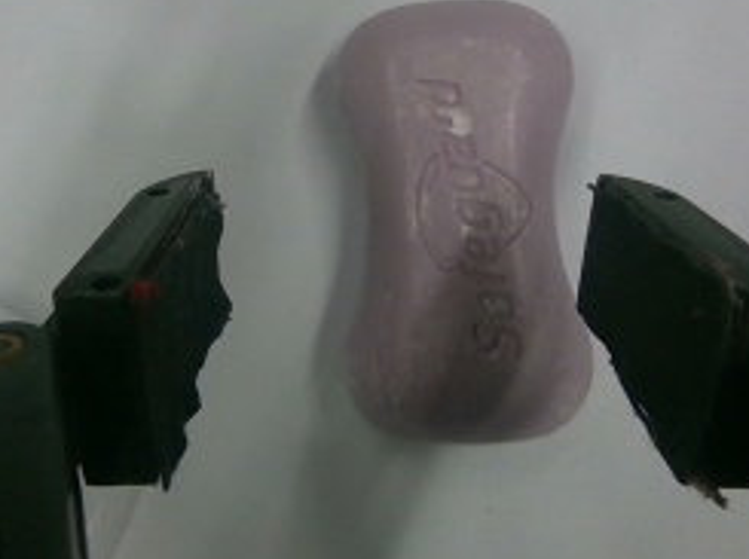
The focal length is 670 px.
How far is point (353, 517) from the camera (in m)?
0.156
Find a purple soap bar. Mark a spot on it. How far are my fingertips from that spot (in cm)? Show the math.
Where the fingertips would meet: pixel (399, 246), depth ≈ 11.4 cm
Purple soap bar: pixel (469, 340), depth ≈ 12.6 cm
Ahead = object depth - fingertip depth = 12.6 - 11.4 = 1.2 cm
Right of the fingertips ≈ 1.4 cm
Down from the fingertips ≈ 1.9 cm
Distance = √(ahead² + right² + down²) = √(1.2² + 1.4² + 1.9²) = 2.6 cm
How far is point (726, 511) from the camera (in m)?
0.149
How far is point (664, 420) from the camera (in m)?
0.080
